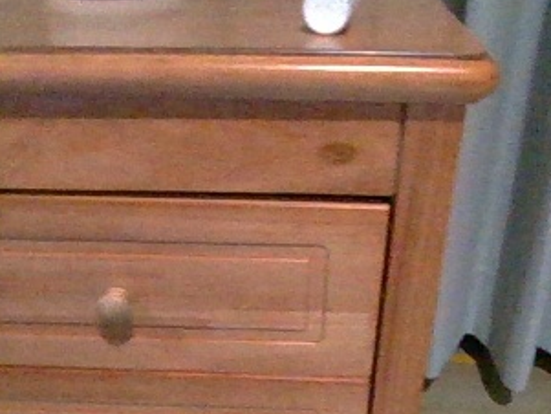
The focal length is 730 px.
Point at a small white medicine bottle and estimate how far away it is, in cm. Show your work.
Position in the image: (332, 4)
Edge pixels: (302, 5), (354, 5)
Size in pixels = 354 - 302 = 52 px
Physical size ≈ 3.2 cm
Distance from the camera = focal length * physical size / size in pixels = 730 * 3.2 / 52 = 44.9 cm
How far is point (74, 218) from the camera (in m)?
0.503
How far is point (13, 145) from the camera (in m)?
0.477
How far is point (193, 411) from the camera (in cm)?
59.2
